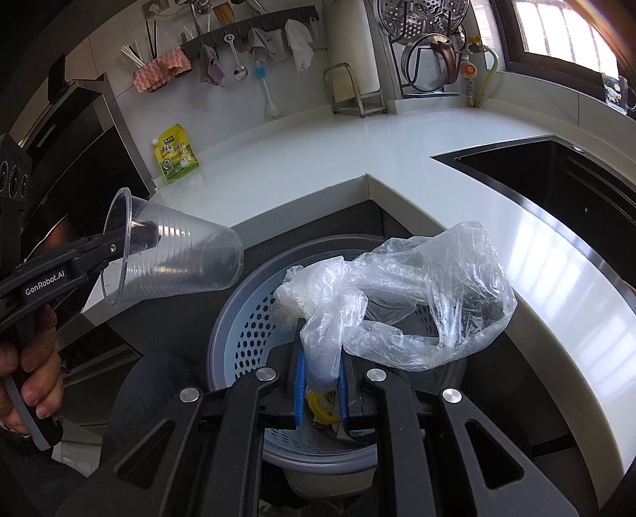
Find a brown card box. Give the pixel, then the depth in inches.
I can't see the brown card box here.

Where in the image can you see a perforated trash bin?
(245, 339)

whether the spot at pixel (334, 190) is farther from the viewer than the spot at pixel (162, 160)
Answer yes or no.
No

Please tell me the depth of the crumpled plastic bag near (397, 294) as seen from the camera.
4.2 inches

